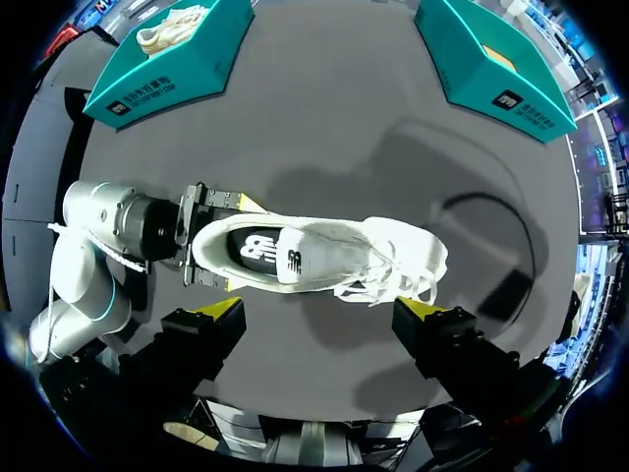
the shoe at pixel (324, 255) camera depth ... 18.9 cm
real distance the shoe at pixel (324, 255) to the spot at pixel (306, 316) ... 13.7 cm
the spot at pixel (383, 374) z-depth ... 27.0 cm
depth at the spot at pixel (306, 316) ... 27.8 cm
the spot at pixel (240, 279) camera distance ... 19.4 cm
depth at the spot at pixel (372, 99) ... 28.2 cm
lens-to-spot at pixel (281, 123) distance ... 28.6 cm
